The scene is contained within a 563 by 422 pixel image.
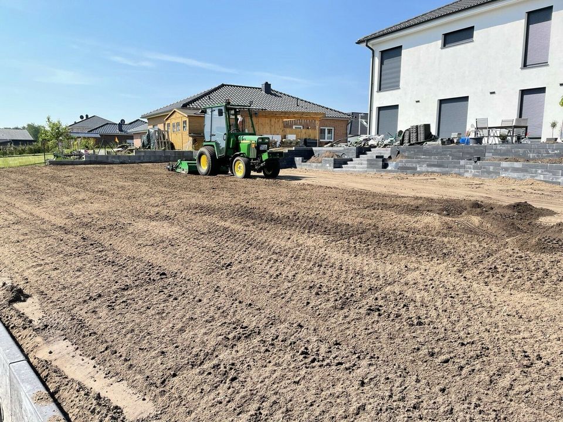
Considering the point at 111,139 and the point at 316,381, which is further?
the point at 111,139

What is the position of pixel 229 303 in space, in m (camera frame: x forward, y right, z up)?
(3.76, -0.47, -0.85)

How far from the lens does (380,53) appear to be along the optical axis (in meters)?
22.8

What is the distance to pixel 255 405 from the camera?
248 cm

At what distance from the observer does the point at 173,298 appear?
393 centimetres

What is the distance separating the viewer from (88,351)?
10.5 feet

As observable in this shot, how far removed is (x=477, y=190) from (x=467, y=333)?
825cm

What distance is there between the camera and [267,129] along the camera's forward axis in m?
30.9

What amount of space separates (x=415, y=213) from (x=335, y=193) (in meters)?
2.91

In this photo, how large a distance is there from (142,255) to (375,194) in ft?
19.7

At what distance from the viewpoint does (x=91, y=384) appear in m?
2.82

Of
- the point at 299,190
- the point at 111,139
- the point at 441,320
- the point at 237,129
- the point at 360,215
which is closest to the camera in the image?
the point at 441,320

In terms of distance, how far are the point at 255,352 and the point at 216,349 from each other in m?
0.30

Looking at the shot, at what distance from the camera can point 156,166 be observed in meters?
19.7

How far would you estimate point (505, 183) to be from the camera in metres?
11.5

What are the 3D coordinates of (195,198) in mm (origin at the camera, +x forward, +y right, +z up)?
(9055, -1880, 263)

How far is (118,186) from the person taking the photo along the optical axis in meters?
11.7

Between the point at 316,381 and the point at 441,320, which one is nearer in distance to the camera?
the point at 316,381

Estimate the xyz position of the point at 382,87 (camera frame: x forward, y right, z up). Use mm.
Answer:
(22812, 5544, 6837)

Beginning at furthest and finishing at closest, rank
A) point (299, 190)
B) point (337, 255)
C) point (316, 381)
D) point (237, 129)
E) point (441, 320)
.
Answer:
point (237, 129) > point (299, 190) > point (337, 255) > point (441, 320) > point (316, 381)

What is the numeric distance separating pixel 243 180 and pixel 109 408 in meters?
10.5

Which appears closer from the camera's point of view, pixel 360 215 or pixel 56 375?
pixel 56 375

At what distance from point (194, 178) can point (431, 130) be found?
40.9ft
